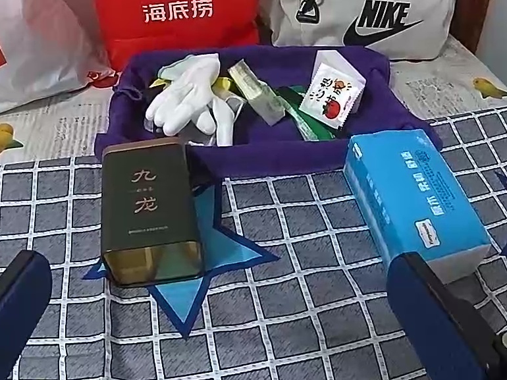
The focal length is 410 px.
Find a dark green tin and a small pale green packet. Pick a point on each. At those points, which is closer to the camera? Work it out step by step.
Dark green tin: pixel (149, 212), depth ≈ 31.9 cm
Small pale green packet: pixel (256, 91), depth ≈ 45.1 cm
Depths: 31.9 < 45.1
Answer: dark green tin
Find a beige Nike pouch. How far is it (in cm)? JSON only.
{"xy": [365, 2], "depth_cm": 54.2}
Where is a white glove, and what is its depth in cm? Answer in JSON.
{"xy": [186, 96], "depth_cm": 43.0}
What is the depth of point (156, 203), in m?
0.325
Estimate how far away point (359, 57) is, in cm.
54.8
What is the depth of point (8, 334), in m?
0.080
